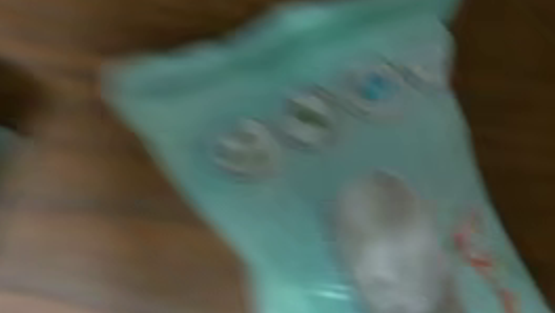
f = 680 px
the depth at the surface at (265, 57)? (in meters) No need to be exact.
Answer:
About 0.15 meters.
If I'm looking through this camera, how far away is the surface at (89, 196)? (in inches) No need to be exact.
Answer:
The surface at (89, 196) sits about 7 inches away.
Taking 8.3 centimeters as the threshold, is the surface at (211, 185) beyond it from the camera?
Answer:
yes
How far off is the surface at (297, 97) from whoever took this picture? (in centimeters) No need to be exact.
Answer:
Close to 15 centimeters.
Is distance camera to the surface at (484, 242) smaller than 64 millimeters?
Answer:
no
